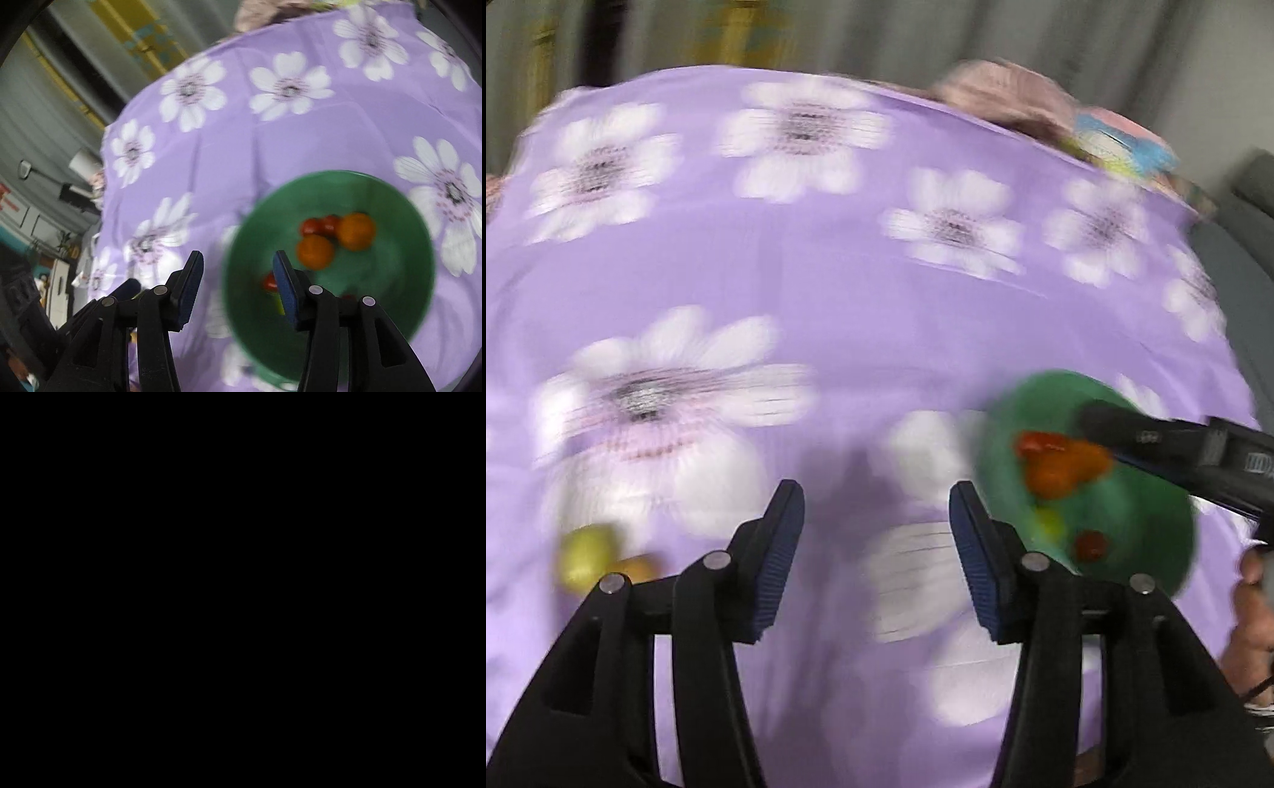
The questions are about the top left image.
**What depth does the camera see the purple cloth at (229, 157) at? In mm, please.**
386

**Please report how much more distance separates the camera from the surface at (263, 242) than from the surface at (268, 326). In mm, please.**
57

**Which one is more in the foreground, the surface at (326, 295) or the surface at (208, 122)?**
surface at (326, 295)

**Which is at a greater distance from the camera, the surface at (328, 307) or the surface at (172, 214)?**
surface at (172, 214)

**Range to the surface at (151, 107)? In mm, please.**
509

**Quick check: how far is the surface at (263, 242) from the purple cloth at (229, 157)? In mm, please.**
228

